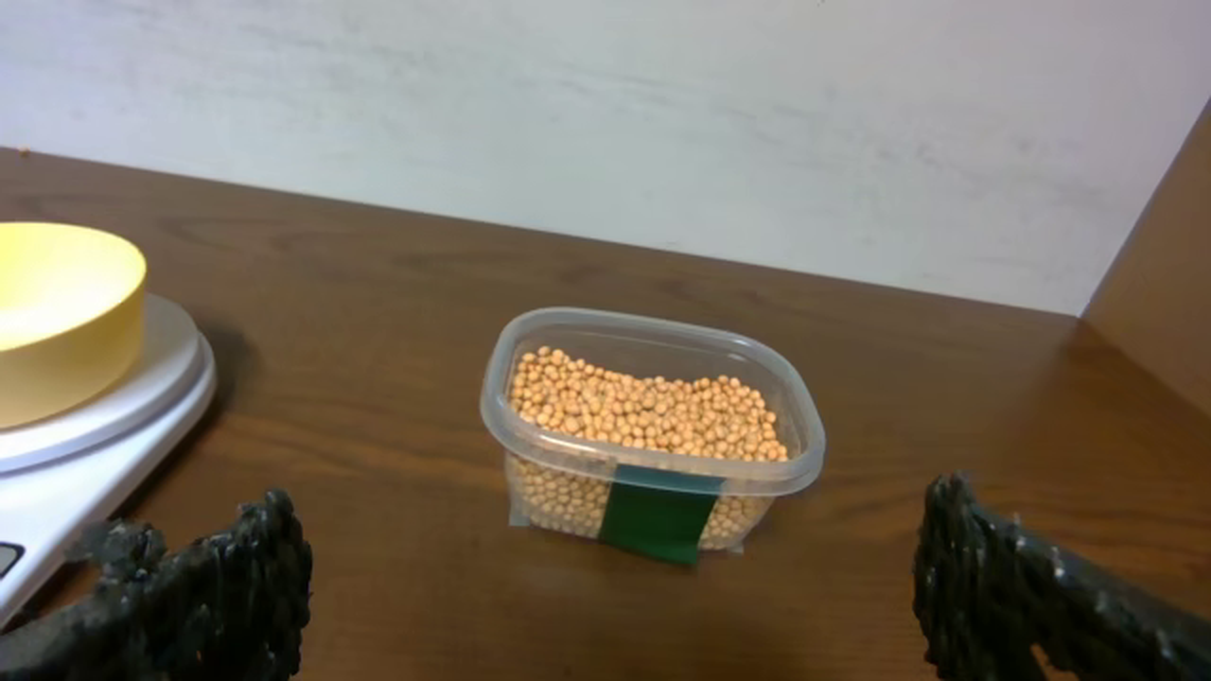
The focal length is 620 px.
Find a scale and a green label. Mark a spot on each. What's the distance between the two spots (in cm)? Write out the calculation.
Scale: at (78, 456), depth ≈ 26.4 cm
Green label: at (653, 521), depth ≈ 27.8 cm
Offset in the image plane ≈ 25.4 cm
Depth offset = 27.8 - 26.4 = 1.4 cm
Distance = √(offset in the image plane² + depth offset²) = √(25.4² + 1.4²) = 25.4 cm
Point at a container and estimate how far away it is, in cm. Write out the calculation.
Location: (564, 466)
Edge pixels: (481, 404), (822, 466)
Size in pixels = √((822 - 481)² + (466 - 404)²) = 347 px
Real size ≈ 15.1 cm
Depth = focal length · real size / size in pixels = 620 · 15.1 / 347 = 27.0 cm
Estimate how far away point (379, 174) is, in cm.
58.7
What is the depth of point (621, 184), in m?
0.596
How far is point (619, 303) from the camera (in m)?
0.514
